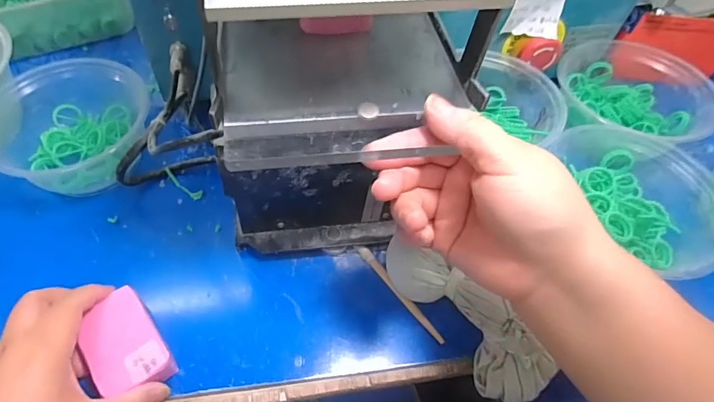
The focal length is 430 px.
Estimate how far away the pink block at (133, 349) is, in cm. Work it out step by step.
Edges: (114, 289), (165, 381)
Physical size ≈ 7.2 cm
Size in pixels = √((165 - 114)² + (381 - 289)²) = 105 px
Depth = focal length · physical size / size in pixels = 430 · 7.2 / 105 = 29.5 cm
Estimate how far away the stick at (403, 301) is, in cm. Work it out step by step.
Edges: (359, 247), (444, 344)
Physical size ≈ 9.9 cm
Size in pixels = √((444 - 359)² + (344 - 247)²) = 129 px
Depth = focal length · physical size / size in pixels = 430 · 9.9 / 129 = 33.0 cm
